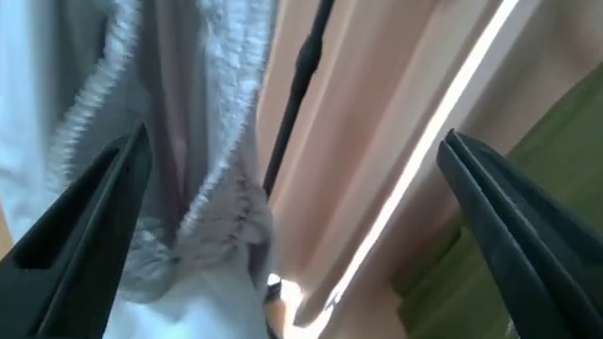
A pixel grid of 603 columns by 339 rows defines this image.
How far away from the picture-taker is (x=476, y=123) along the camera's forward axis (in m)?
0.602

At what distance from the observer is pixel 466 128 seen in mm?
613

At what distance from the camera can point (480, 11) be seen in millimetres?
530

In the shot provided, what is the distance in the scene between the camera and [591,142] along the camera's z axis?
42.0 centimetres

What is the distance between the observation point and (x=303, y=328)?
1104 millimetres

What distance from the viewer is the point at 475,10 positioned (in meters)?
0.531

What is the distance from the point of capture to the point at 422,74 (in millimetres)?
602

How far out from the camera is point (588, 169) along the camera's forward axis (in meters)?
0.408
